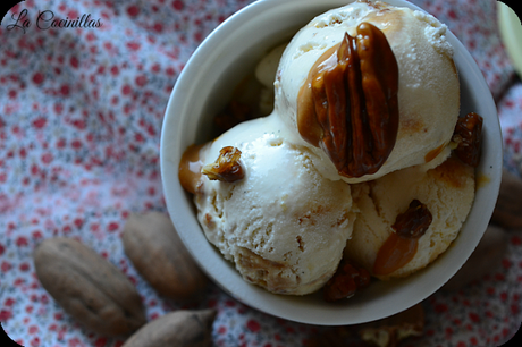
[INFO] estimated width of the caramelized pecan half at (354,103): 0.021 metres.
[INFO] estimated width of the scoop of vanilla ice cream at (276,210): 0.046 metres.
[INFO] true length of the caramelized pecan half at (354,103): 0.034 metres.
